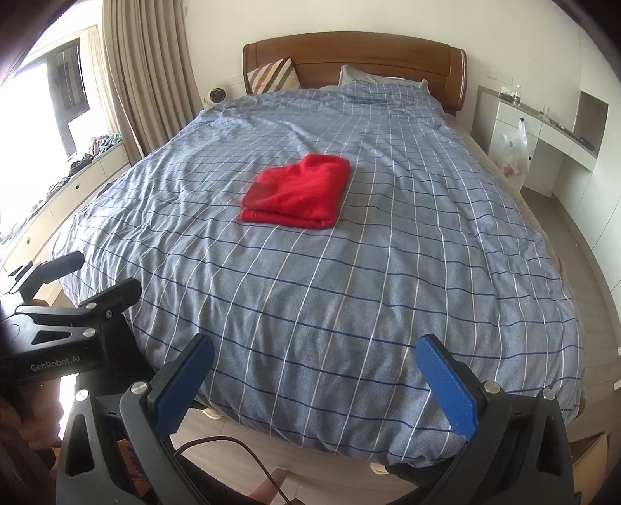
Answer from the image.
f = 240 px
[request] How far is the point at <379, 201> from me, looking through this camera?
a. 0.449 meters
b. 0.268 meters
c. 0.752 meters
[reply] a. 0.449 meters
[request] How far is the point at <308, 365> from me, looking through this camera?
a. 0.175 meters
b. 0.278 meters
[reply] b. 0.278 meters
[request] How far is the point at <149, 288> from me, looking through this camera?
a. 0.170 meters
b. 0.353 meters
[reply] b. 0.353 meters
[request] How far is the point at <383, 390> from me, looking through this camera?
a. 0.458 meters
b. 0.145 meters
c. 0.258 meters
[reply] c. 0.258 meters
[request] How far is the point at <366, 434> from me, looking through this camera?
a. 0.529 meters
b. 1.132 meters
c. 0.247 meters
d. 2.423 meters
[reply] c. 0.247 meters
[request] How far is the point at <236, 301> from me, looking through this camera?
a. 0.193 meters
b. 0.320 meters
[reply] b. 0.320 meters
[request] How far is the point at <224, 138> from where the picture was taken?
a. 0.821 meters
b. 1.421 meters
[reply] a. 0.821 meters
